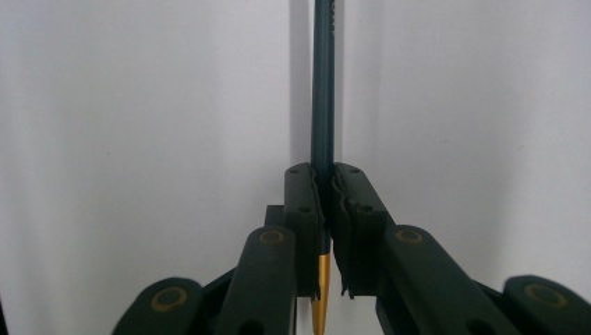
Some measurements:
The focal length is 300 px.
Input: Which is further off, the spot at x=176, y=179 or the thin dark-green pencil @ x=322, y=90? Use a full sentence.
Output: Out of the spot at x=176, y=179 and the thin dark-green pencil @ x=322, y=90, the one further from the camera is the spot at x=176, y=179.
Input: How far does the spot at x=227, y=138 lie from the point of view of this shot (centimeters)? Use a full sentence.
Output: From where the picture was taken, the spot at x=227, y=138 is about 11.5 centimeters away.
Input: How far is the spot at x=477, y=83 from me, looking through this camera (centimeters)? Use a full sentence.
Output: Along the camera's viewing axis, the spot at x=477, y=83 is 11.2 centimeters out.
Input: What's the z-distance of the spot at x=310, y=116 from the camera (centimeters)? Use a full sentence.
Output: The z-distance from the camera to the spot at x=310, y=116 is 11.4 centimeters.
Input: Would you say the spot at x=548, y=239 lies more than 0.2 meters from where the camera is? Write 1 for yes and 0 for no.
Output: 0
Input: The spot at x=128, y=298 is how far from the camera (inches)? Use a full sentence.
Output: From the lens, the spot at x=128, y=298 is about 5.1 inches away.
